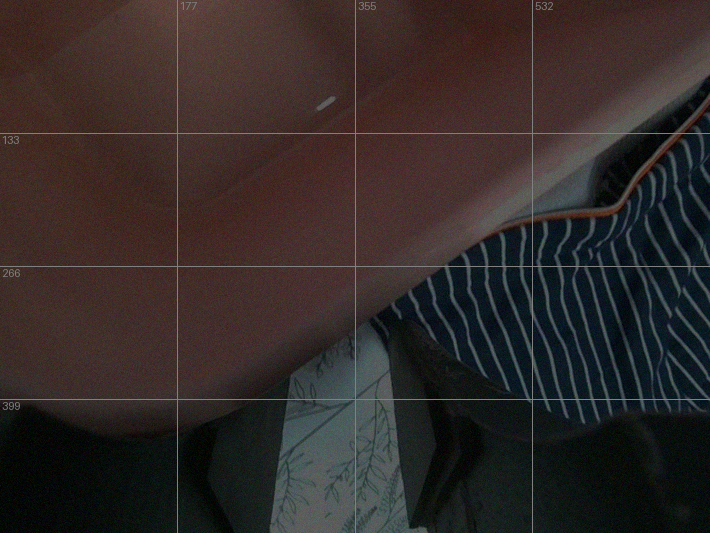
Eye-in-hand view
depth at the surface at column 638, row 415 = 33 mm
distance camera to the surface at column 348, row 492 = 177 mm
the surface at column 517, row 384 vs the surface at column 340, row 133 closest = The surface at column 340, row 133
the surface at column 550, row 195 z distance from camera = 162 mm
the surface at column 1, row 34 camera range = 108 mm
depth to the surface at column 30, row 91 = 116 mm
